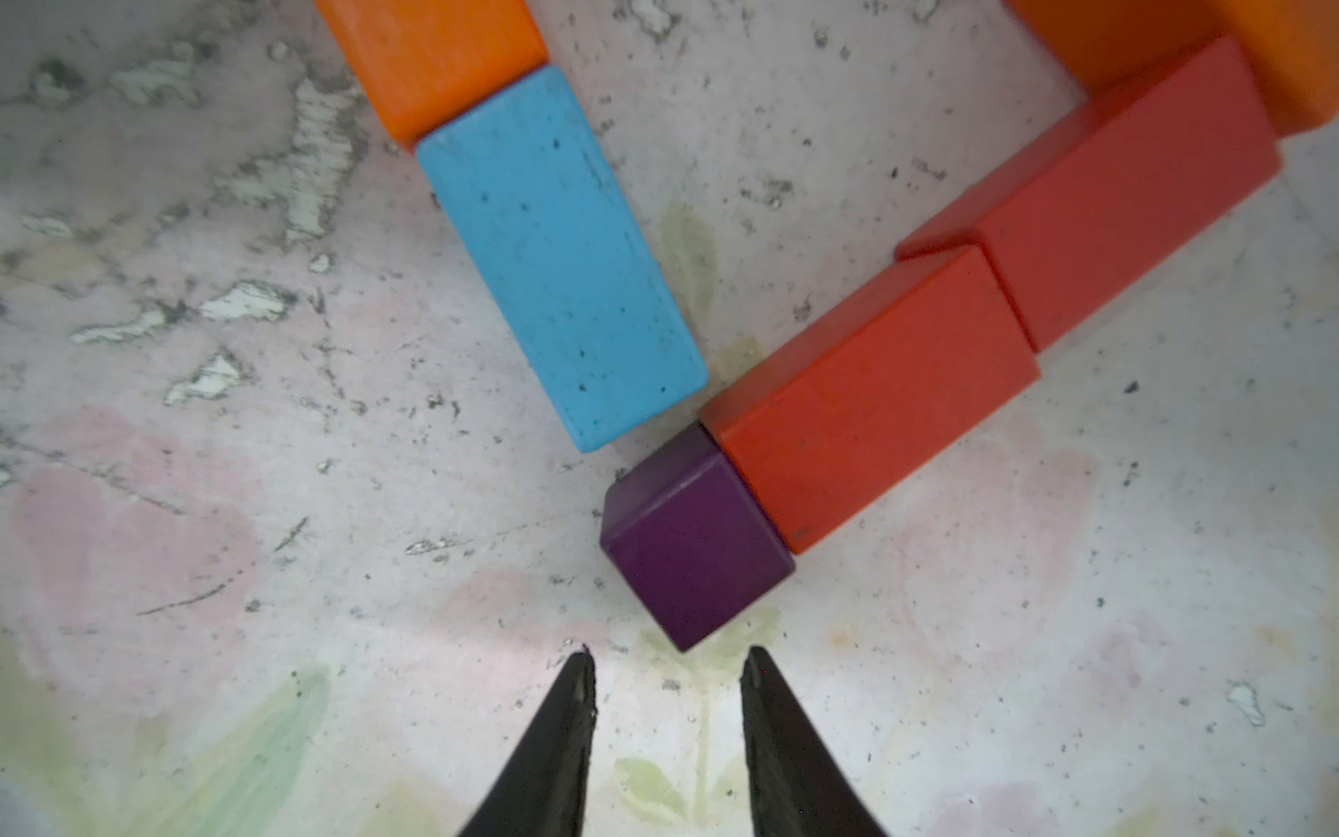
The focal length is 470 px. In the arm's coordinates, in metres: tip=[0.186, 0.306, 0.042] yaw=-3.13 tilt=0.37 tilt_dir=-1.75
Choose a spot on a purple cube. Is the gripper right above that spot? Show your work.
Purple cube: pixel (699, 553)
Going straight down, the gripper lands at: (657, 603)
Offset right in the image ≈ 0.007 m
Offset up in the image ≈ 0.025 m
Image right, in the arm's axes = (cos(yaw), sin(yaw)) = (cos(-3.13), sin(-3.13)) = (-1.000, -0.012)
Image up, in the arm's axes = (-sin(yaw), cos(yaw)) = (0.012, -1.000)
Move = offset right × image right + offset up × image up = 0.007 × (-1.000, -0.012) + 0.025 × (0.012, -1.000) = (-0.007, -0.025) m
Target = tip + move = (0.186, 0.306) + (-0.007, -0.025) = (0.179, 0.281) m
Distance to move = √((-0.007)² + (-0.025)²) = 0.026 m
Lined up (within 0.02 m)? 0.026 ≥ 0.02, so no
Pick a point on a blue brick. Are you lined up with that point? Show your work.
Blue brick: pixel (513, 164)
Going straight down, the gripper lands at: (657, 603)
Offset right in the image ≈ -0.027 m
Offset up in the image ≈ 0.090 m
Image right, in the arm's axes = (cos(yaw), sin(yaw)) = (cos(-3.13), sin(-3.13)) = (-1.000, -0.012)
Image up, in the arm's axes = (-sin(yaw), cos(yaw)) = (0.012, -1.000)
Move = offset right × image right + offset up × image up = -0.027 × (-1.000, -0.012) + 0.090 × (0.012, -1.000) = (0.028, -0.090) m
Target = tip + move = (0.186, 0.306) + (0.028, -0.090) = (0.214, 0.216) m
Distance to move = √(0.028² + (-0.090)²) = 0.094 m
Lined up (within 0.02 m)? 0.094 ≥ 0.02, so no
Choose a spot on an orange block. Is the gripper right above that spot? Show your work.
Orange block: pixel (913, 358)
Going straight down, the gripper lands at: (657, 603)
Offset right in the image ≈ 0.048 m
Offset up in the image ≈ 0.060 m
Image right, in the arm's axes = (cos(yaw), sin(yaw)) = (cos(-3.13), sin(-3.13)) = (-1.000, -0.012)
Image up, in the arm's axes = (-sin(yaw), cos(yaw)) = (0.012, -1.000)
Move = offset right × image right + offset up × image up = 0.048 × (-1.000, -0.012) + 0.060 × (0.012, -1.000) = (-0.047, -0.061) m
Target = tip + move = (0.186, 0.306) + (-0.047, -0.061) = (0.139, 0.245) m
Distance to move = √((-0.047)² + (-0.061)²) = 0.077 m
Lined up (within 0.02 m)? 0.077 ≥ 0.02, so no
